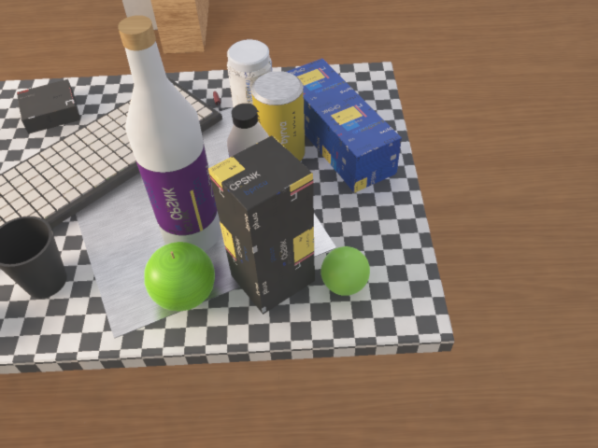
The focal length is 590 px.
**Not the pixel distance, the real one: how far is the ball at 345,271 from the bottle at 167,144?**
0.235 m

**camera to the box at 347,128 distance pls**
0.781 m

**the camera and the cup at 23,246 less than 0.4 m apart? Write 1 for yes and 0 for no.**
0

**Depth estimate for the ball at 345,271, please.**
0.660 m

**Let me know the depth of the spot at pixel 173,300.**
0.646 m

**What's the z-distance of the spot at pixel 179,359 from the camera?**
0.670 m

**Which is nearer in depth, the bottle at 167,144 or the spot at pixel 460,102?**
the bottle at 167,144

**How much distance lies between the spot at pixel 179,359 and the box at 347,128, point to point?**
0.360 m

